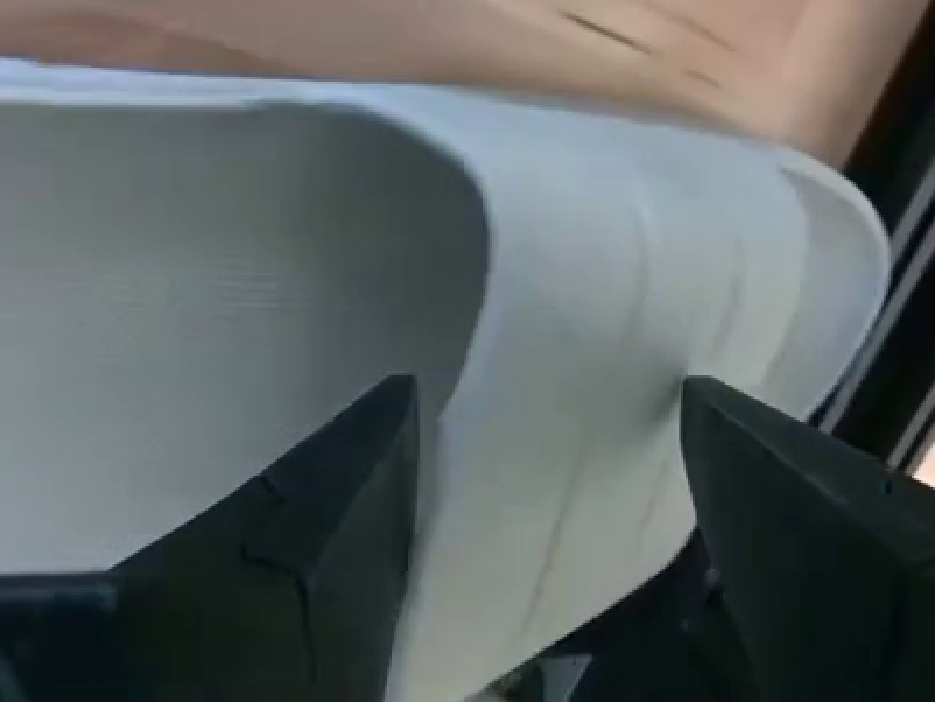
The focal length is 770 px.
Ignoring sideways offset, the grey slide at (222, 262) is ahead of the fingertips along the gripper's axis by 2 centimeters.
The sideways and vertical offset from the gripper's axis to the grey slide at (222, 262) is 5 centimeters left and 2 centimeters up.
